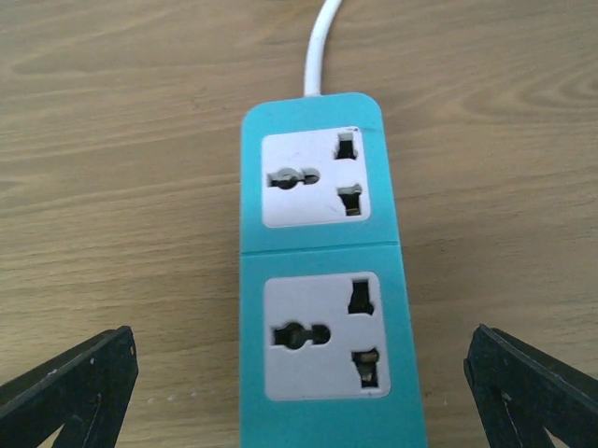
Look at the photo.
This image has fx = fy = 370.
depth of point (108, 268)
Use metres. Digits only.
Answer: 0.150
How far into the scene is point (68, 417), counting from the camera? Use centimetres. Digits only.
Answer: 7.0
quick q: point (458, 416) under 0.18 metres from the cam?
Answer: yes
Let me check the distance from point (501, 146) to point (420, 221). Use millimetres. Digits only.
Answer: 47
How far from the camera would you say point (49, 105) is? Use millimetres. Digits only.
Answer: 183
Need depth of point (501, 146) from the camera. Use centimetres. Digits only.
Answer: 14.7
